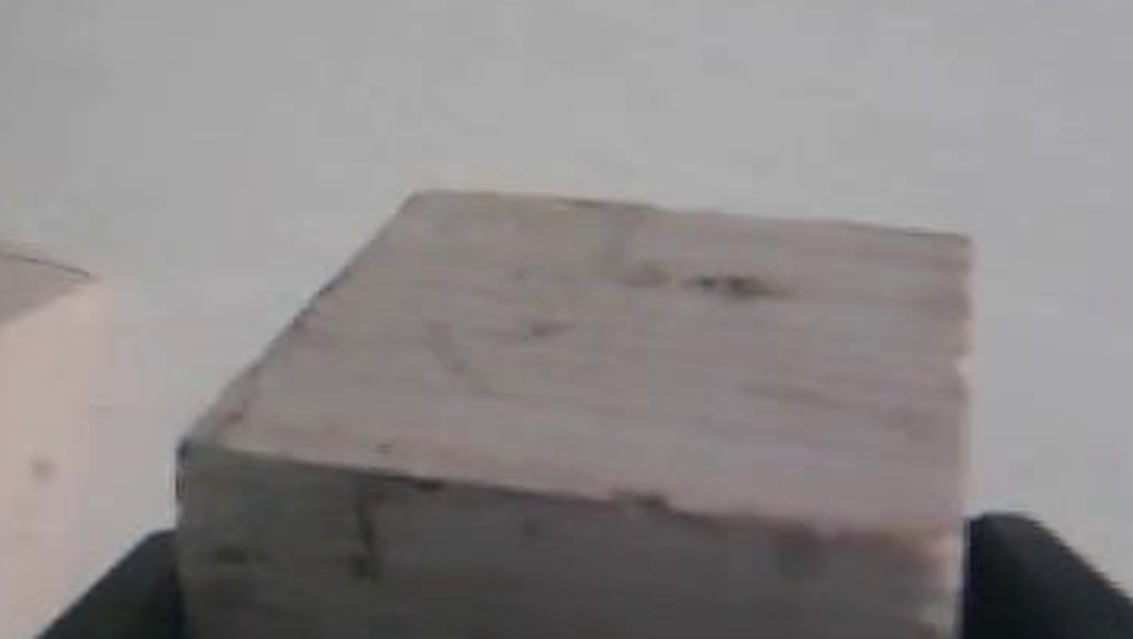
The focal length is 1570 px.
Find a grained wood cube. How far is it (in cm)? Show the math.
Pixel: (569, 522)
Edges: (190, 607), (953, 629)
Apparent span = √((953 − 190)² + (629 − 607)²) = 763 px
Physical span ≈ 4.6 cm
Depth = focal length × physical span / apparent span = 1570 × 4.6 / 763 = 9.5 cm
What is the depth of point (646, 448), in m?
0.094
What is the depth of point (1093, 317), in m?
0.268
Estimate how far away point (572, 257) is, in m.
0.127
